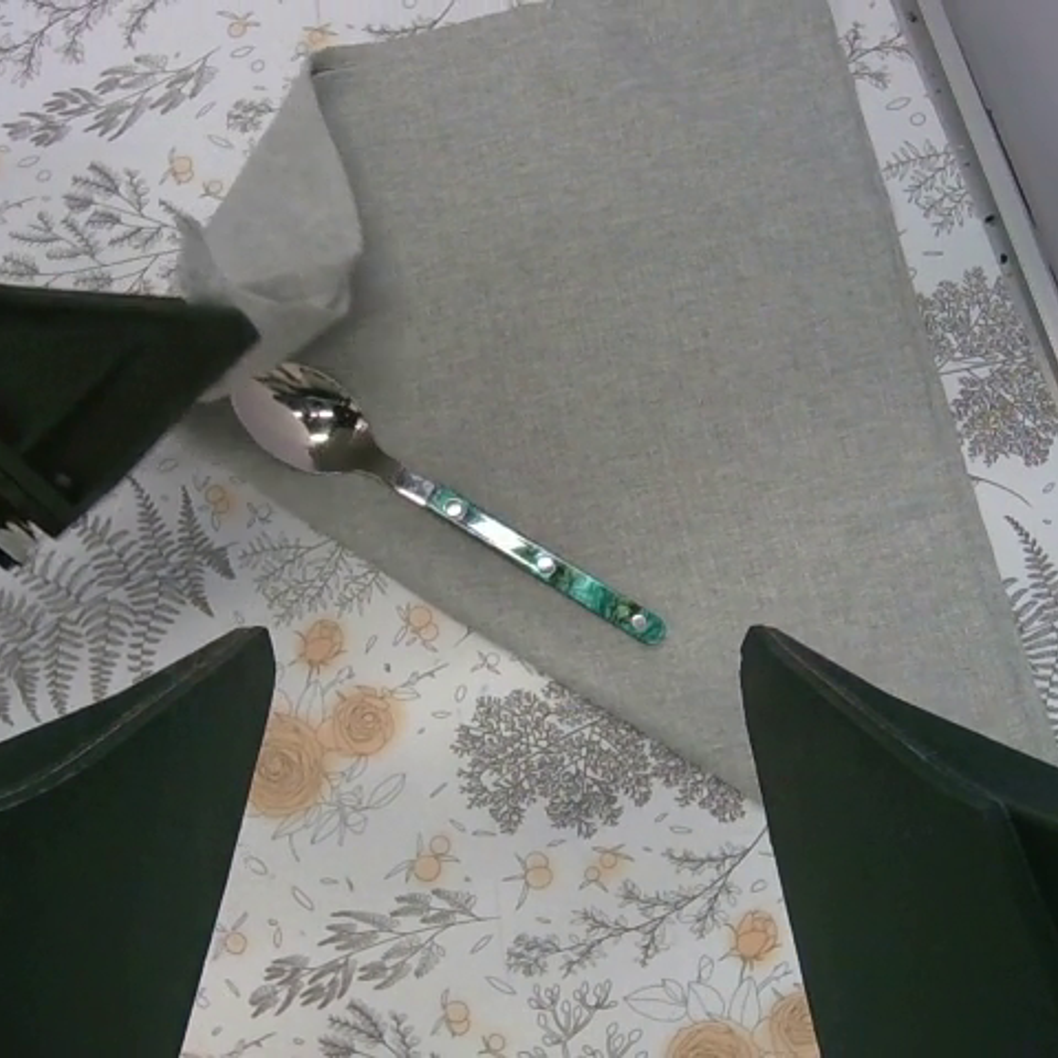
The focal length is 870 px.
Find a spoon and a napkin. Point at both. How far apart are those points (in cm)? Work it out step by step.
Spoon: at (298, 413), depth ~ 36.8 cm
Napkin: at (631, 325), depth ~ 38.7 cm
Offset across the image ~ 15.0 cm
Depth offset = 38.7 - 36.8 = 1.9 cm
Distance = sqrt(offset across the image**2 + depth offset**2) = sqrt(15.0**2 + 1.9**2) = 15.1 cm
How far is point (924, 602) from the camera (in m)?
0.37
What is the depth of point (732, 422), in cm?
37.9
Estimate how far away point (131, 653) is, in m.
0.39
